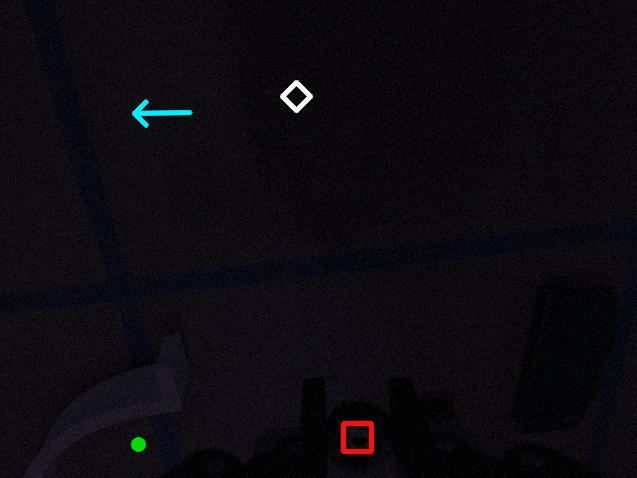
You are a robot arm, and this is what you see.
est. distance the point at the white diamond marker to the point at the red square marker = 12.7 cm.
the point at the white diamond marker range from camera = 18.0 cm.
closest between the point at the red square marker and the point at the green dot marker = The point at the red square marker.
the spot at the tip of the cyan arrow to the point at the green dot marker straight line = 17.1 cm.
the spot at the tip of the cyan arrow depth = 17.8 cm.
